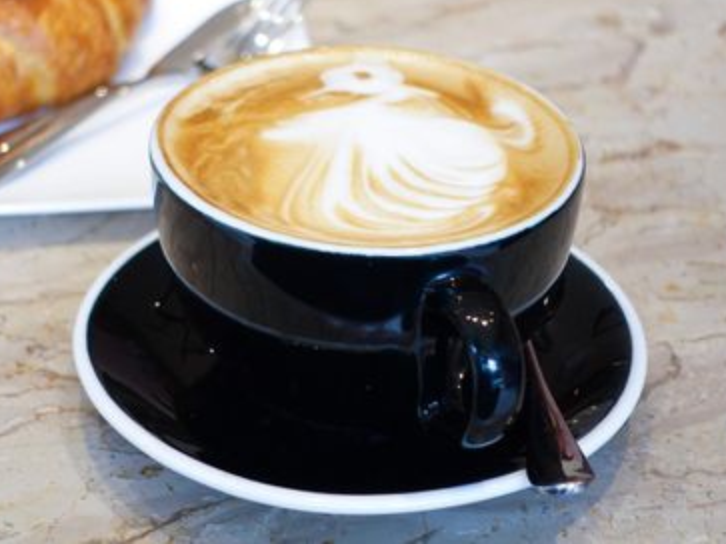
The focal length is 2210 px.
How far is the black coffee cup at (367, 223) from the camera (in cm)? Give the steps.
Opposite edges: (176, 95), (542, 297)
True span across the view: about 10.6 cm
Apparent span = sqrt((542 - 176)^2 + (297 - 95)^2) = 418 px
Distance from the camera = focal length * true span / apparent span = 2210 * 10.6 / 418 = 56.0 cm
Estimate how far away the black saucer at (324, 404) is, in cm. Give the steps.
Opposite edges: (73, 365), (643, 386)
True span across the view: about 14.9 cm
Apparent span = sqrt((643 - 73)^2 + (386 - 365)^2) = 570 px
Distance from the camera = focal length * true span / apparent span = 2210 * 14.9 / 570 = 57.8 cm
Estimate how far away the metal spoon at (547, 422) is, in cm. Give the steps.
Opposite edges: (524, 344), (590, 483)
True span across the view: about 3.8 cm
Apparent span = sqrt((590 - 524)^2 + (483 - 344)^2) = 154 px
Distance from the camera = focal length * true span / apparent span = 2210 * 3.8 / 154 = 54.5 cm
